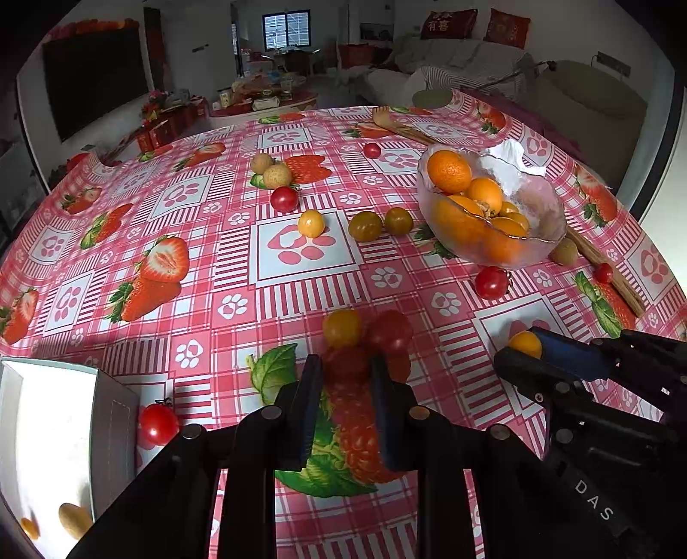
**Question:** Is the yellow tomato at column 341, row 329 in excess of 30 centimetres from the lens?
**Answer:** no

**Question:** What is the distance between the yellow tomato at column 341, row 329 and point column 501, row 207, measured point to point? No need to be exact.
**Answer:** Estimated: 17 centimetres.

**Question:** Is point column 529, row 103 less than 70 centimetres from the camera?
**Answer:** no

**Question:** Say how far point column 133, row 340 is from the red cherry tomato at column 347, row 363. No need to be exact.
**Answer:** ~14 centimetres

**Question:** In three-dimensional space, how far apart are point column 249, row 432 and point column 258, row 318? No need to be exact.
**Answer:** roughly 9 centimetres

**Question:** If I'm looking through this camera, how far away is the red cherry tomato at column 347, row 363? No need to be exact.
**Answer:** That's 12 centimetres.

